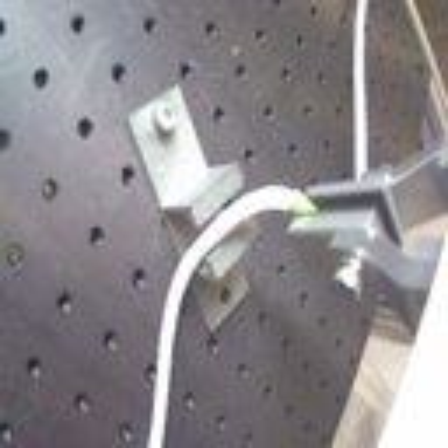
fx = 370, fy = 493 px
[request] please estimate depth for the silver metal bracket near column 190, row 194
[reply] approx. 15.4 centimetres
